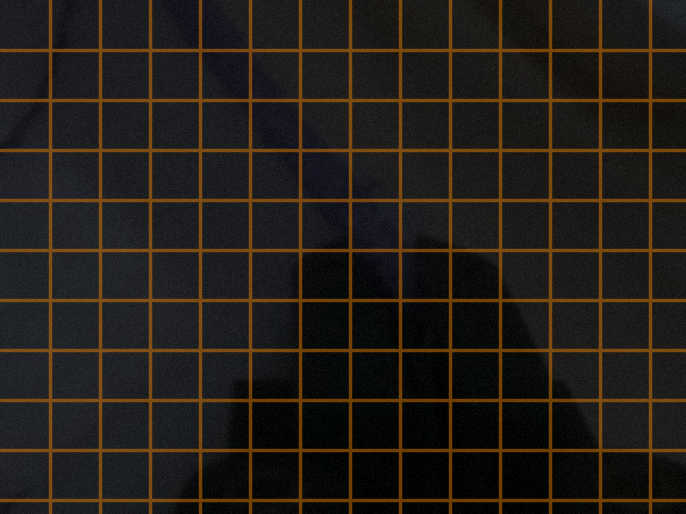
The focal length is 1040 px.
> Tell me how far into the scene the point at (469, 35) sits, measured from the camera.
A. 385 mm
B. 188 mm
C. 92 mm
B
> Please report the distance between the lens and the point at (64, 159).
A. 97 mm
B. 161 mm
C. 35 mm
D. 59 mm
B
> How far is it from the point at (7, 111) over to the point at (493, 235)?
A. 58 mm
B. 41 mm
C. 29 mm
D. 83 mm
D
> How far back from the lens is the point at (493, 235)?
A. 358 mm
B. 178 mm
B
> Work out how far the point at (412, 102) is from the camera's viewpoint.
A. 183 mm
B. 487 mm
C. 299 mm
A
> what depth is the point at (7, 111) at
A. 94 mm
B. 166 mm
B
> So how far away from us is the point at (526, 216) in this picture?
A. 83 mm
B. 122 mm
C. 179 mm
C
